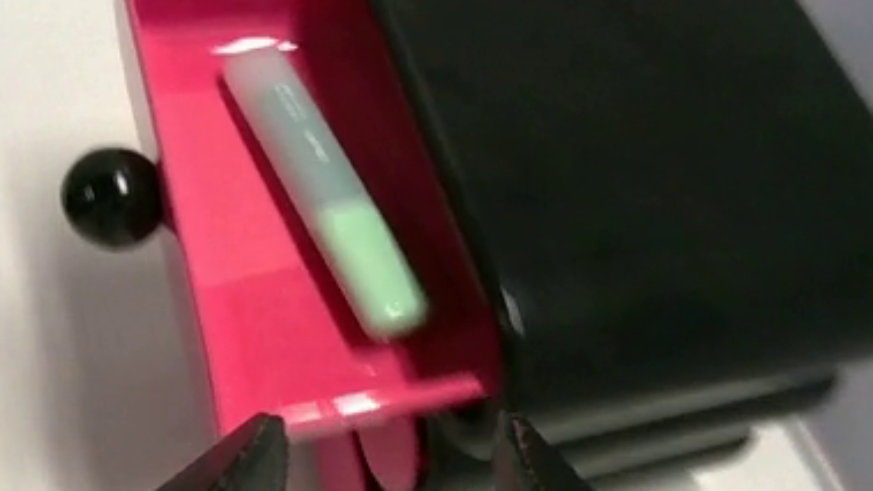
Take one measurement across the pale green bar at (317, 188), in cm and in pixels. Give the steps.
True size: about 2.2 cm
Endpoints: (293, 202), (354, 169)
Size in the image = sqrt((354 - 293)^2 + (202 - 169)^2) = 69 px
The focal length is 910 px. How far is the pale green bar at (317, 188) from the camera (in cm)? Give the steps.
Distance = focal length * true size / size in the image = 910 * 2.2 / 69 = 29.0 cm
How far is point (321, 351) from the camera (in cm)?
27.9
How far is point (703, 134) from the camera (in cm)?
30.1
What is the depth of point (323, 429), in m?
0.241
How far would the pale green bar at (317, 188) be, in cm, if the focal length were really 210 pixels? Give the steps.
Distance = focal length * true size / size in the image = 210 * 2.2 / 69 = 6.7 cm
